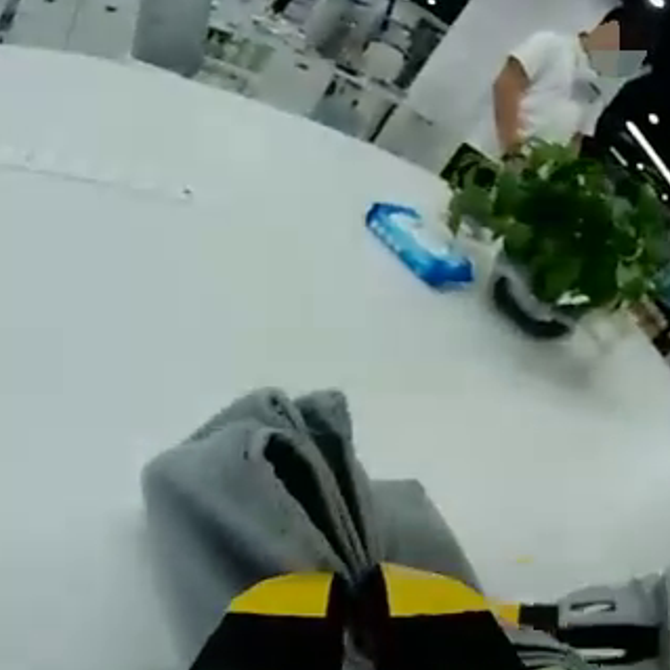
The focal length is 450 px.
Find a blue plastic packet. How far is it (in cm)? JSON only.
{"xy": [389, 221], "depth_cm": 63.3}
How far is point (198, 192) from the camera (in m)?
0.477
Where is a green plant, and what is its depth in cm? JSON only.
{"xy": [587, 227], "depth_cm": 56.1}
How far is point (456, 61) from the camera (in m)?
3.199
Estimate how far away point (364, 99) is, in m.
3.380
